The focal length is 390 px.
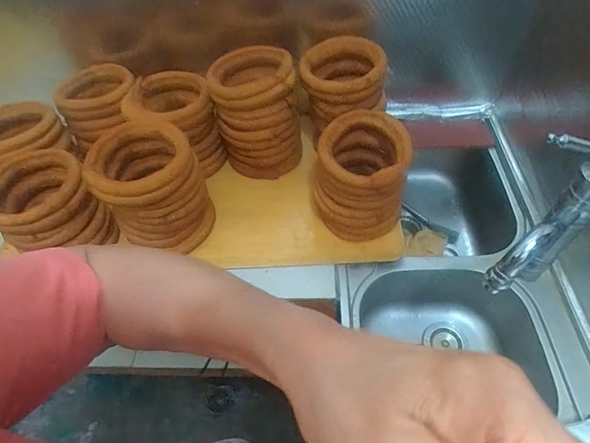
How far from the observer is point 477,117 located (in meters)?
1.004

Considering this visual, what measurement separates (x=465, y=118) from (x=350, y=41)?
0.403 meters

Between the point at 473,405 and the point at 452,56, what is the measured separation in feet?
3.398

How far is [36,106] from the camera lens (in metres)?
0.805

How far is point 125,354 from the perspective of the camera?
3.357 ft

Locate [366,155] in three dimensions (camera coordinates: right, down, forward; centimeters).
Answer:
(14.7, -13.6, 79.9)

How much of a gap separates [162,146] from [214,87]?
0.554ft

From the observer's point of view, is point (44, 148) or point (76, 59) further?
point (76, 59)

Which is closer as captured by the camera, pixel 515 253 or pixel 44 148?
pixel 515 253

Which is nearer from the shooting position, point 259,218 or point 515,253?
point 515,253

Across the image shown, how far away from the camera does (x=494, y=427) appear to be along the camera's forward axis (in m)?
0.113

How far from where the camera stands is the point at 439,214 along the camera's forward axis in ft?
3.556

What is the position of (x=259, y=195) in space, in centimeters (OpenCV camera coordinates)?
(-7.7, -5.5, 83.4)

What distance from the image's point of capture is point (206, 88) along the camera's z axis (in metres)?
0.814

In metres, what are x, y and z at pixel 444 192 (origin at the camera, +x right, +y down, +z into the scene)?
(0.406, -0.079, 1.054)

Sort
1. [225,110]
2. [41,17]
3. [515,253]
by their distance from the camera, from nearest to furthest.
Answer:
[515,253]
[225,110]
[41,17]

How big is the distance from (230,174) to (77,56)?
546 millimetres

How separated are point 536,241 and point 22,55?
3.692 ft

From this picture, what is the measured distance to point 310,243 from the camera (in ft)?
2.529

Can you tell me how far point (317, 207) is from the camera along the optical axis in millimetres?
756

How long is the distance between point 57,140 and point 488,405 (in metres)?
0.987

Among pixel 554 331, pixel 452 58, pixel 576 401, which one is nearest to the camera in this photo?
pixel 576 401

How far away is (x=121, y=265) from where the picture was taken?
0.269m
